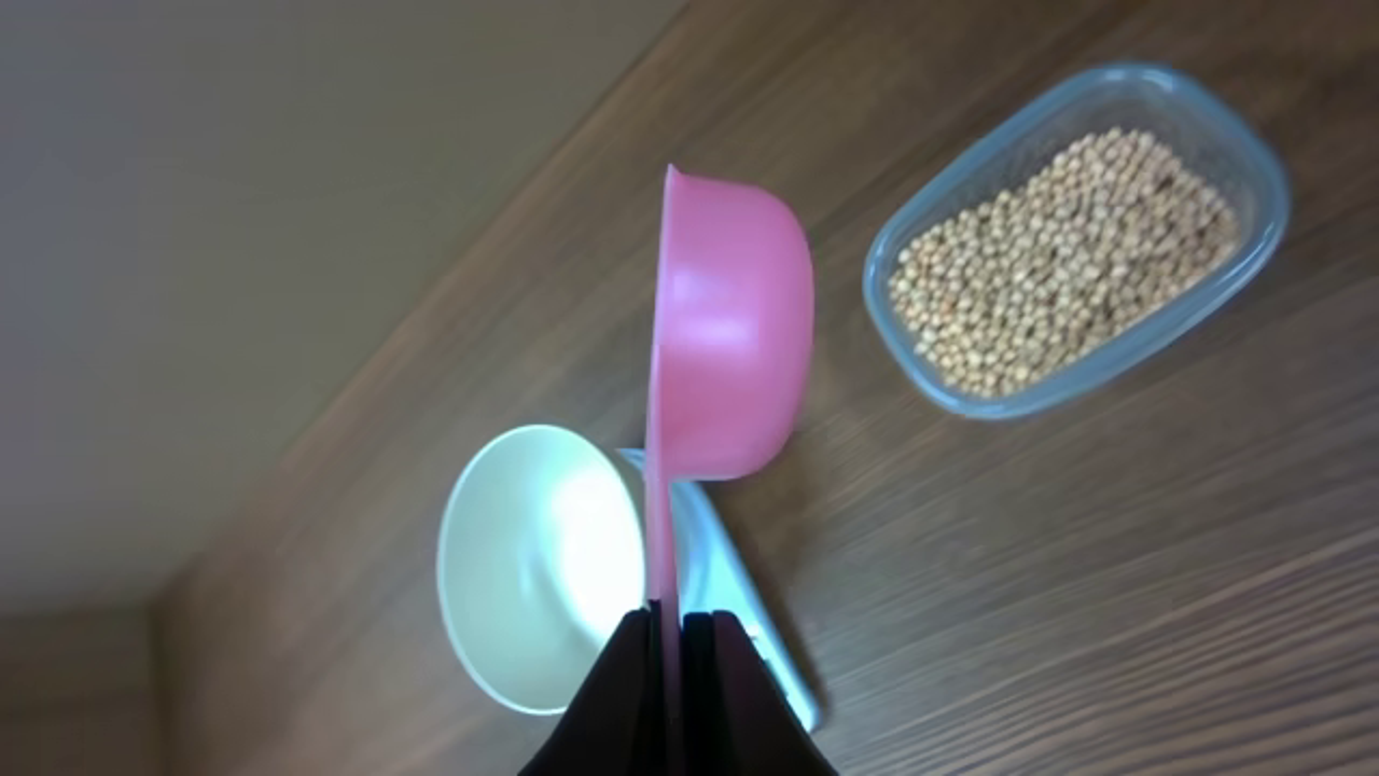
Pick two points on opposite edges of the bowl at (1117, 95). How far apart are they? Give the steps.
Actual span ≈ 12.3 cm
Edges: (992, 131), (1154, 352)
Span in pixels = √((1154 − 992)² + (352 − 131)²) = 274 px
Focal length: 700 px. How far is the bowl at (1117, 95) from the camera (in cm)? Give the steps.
Depth = focal length × actual span / span in pixels = 700 × 12.3 / 274 = 31.4 cm
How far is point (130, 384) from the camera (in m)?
0.615
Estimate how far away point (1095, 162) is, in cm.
33.0
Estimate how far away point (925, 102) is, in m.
0.420
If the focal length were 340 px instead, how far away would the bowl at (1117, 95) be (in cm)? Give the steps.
Depth = focal length × actual span / span in pixels = 340 × 12.3 / 274 = 15.3 cm
